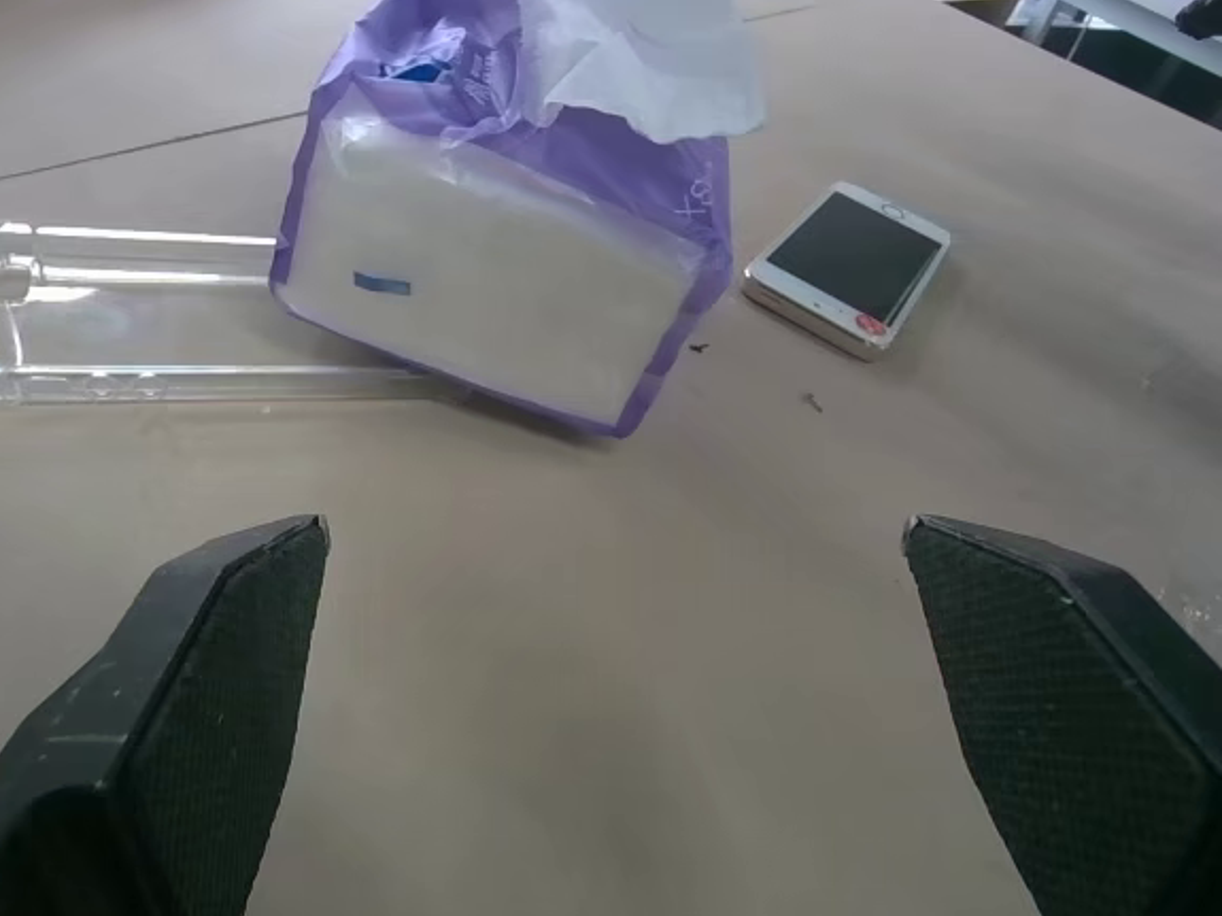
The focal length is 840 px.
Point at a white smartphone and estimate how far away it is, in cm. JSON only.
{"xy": [851, 268], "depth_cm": 30.2}
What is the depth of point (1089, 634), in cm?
6.8
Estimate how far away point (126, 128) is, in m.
0.265
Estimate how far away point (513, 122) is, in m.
0.171
